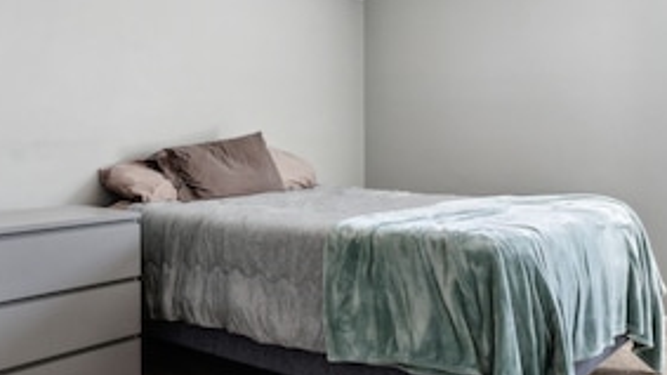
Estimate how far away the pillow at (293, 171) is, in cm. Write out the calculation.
Opposite edges: (270, 145), (288, 191)
Actual size ≈ 28.7 cm
Size in pixels = √((288 − 270)² + (191 − 145)²) = 49 px
Focal length ≈ 700 px
Depth = focal length × actual size ÷ size in pixels = 700 × 28.7 ÷ 49 = 410.0 cm
